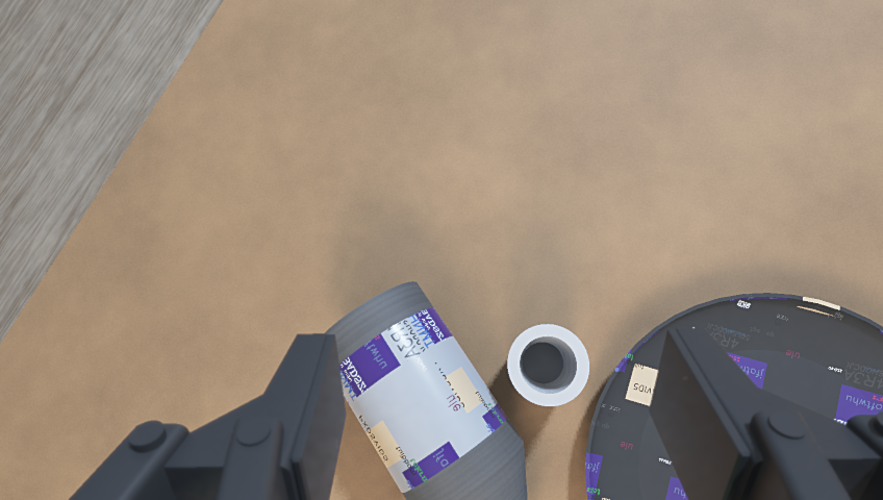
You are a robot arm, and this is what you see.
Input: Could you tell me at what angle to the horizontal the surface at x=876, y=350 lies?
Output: Approximately 27°
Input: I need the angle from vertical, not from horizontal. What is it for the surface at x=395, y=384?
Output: Approximately 89°
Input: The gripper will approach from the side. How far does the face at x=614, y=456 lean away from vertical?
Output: Approximately 69°
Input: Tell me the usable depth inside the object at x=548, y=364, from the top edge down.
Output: Approximately 5 centimeters
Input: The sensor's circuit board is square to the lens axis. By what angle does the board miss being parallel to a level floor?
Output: Approximately 13°
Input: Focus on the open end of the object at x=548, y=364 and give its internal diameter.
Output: Approximately 2 centimeters
